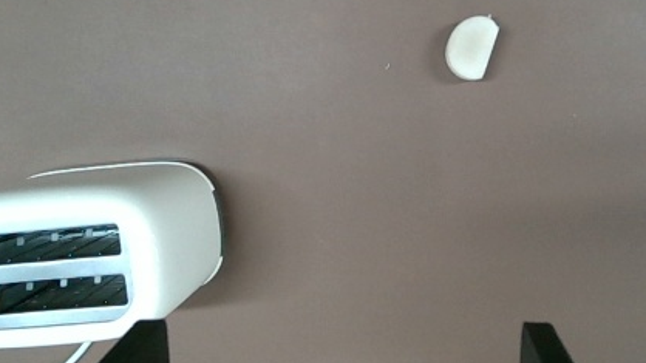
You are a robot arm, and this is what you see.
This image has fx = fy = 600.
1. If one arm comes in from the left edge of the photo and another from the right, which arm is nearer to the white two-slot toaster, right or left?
left
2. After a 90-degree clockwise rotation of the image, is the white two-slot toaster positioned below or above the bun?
above
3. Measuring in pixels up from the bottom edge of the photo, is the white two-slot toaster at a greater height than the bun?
no
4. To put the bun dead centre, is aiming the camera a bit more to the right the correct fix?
yes
